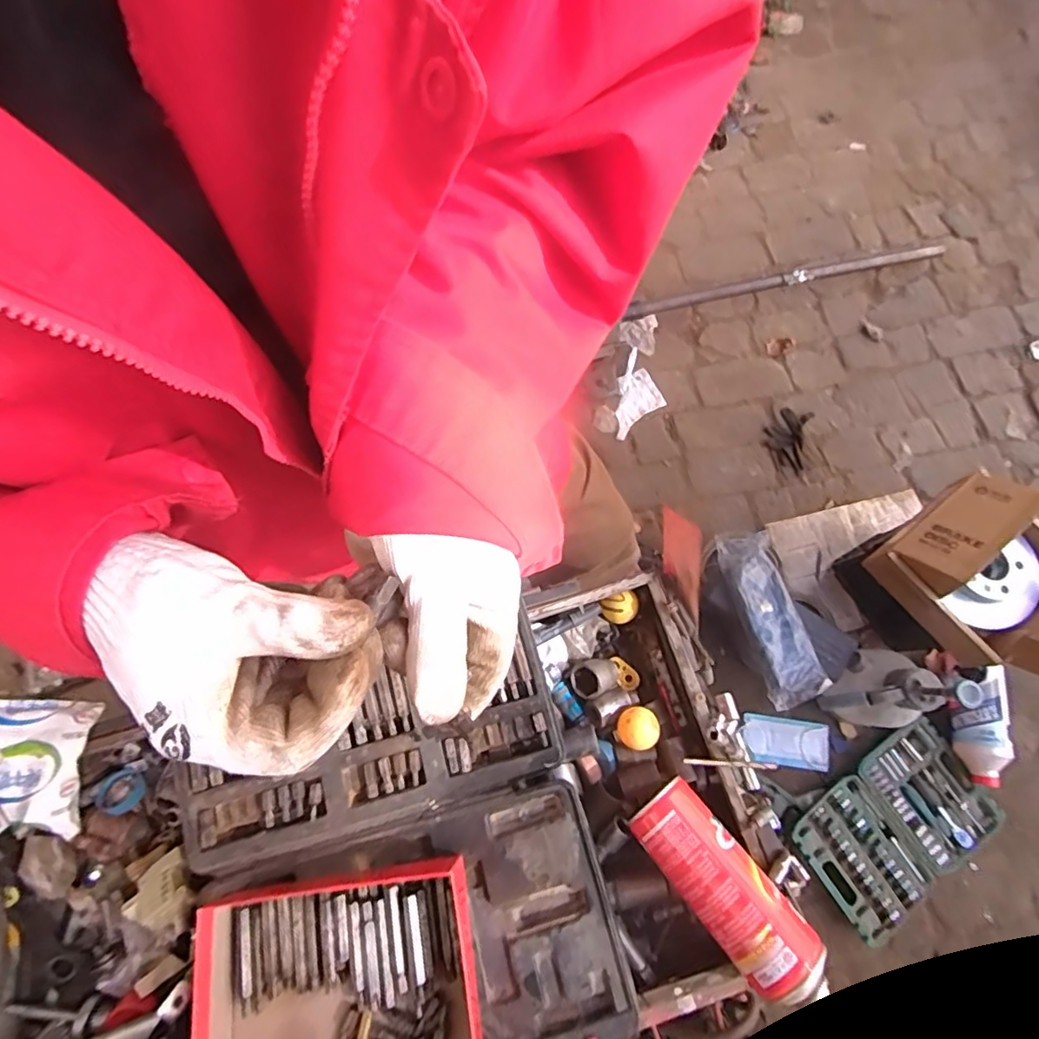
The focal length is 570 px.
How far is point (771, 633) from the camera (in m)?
1.044
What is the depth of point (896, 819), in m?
1.100
